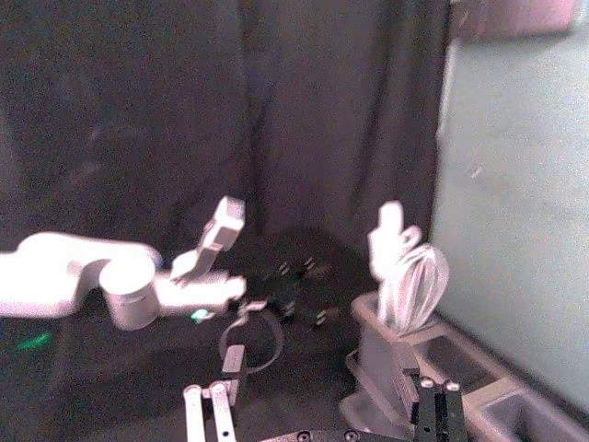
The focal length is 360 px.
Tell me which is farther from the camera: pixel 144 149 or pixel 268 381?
pixel 144 149

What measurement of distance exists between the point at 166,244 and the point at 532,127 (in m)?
0.847

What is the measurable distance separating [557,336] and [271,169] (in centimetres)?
73.7

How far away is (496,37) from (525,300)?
58.6 centimetres

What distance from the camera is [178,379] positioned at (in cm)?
47.8

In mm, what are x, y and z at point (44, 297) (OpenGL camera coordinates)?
(-279, -85, -402)

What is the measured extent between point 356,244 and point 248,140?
17.23 inches

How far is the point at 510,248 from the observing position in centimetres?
83.2

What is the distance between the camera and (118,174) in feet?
2.554

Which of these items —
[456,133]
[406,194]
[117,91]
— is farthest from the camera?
[406,194]

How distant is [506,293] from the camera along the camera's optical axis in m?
0.865

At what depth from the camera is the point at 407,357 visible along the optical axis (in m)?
0.144

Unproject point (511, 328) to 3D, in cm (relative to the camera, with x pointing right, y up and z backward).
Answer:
(52.7, -25.8, -87.1)

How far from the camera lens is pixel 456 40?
0.836m

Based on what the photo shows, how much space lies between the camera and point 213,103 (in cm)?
77.9

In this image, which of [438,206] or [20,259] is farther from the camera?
[438,206]

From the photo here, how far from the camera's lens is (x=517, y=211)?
799mm

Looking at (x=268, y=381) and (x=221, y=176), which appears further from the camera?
(x=221, y=176)

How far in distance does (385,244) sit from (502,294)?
26.81 inches

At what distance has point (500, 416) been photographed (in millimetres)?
277

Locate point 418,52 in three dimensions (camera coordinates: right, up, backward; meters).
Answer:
(0.293, 0.400, -0.848)

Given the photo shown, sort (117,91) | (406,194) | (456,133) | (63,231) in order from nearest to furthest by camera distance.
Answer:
1. (117,91)
2. (63,231)
3. (456,133)
4. (406,194)

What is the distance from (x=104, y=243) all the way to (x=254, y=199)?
0.475 metres
